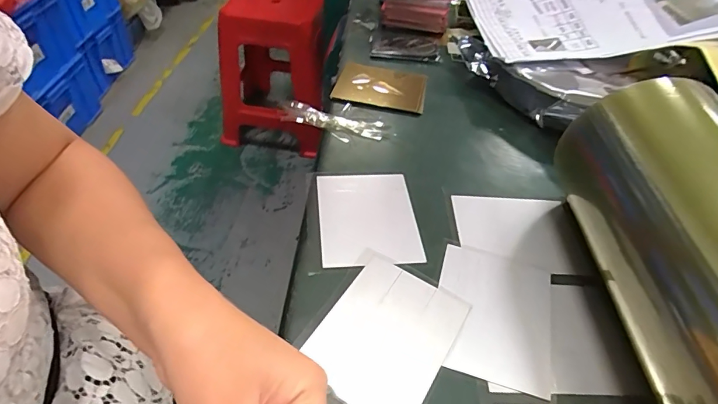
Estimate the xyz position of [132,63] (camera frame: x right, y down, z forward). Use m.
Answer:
(-0.957, -0.584, 1.781)

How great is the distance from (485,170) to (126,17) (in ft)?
6.426

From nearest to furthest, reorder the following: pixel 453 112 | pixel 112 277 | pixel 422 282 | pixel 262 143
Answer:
1. pixel 112 277
2. pixel 422 282
3. pixel 453 112
4. pixel 262 143

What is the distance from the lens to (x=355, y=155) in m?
0.413

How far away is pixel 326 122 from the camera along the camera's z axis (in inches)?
17.19

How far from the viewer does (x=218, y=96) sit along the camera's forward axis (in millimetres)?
1669

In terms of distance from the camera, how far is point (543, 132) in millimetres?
450

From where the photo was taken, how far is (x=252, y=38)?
126.1 cm

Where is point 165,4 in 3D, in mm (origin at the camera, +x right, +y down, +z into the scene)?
(-982, -1000, 2138)

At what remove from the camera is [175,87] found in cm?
174.8

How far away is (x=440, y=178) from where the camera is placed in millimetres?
391

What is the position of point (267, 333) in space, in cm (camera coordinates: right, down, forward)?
(-4.7, 6.8, 21.6)

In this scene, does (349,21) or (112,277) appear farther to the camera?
(349,21)

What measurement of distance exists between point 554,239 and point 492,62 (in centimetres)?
23.2

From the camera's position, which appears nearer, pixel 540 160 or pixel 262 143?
pixel 540 160

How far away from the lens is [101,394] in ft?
0.961

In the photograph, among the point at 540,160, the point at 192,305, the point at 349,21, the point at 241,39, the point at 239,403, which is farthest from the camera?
the point at 241,39

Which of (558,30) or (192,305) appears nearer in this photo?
(192,305)

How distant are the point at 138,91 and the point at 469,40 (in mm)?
1569

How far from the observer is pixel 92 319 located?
1.144ft

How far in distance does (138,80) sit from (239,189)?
0.745 m

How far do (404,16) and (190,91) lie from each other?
1381 mm

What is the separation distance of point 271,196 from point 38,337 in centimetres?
114.4
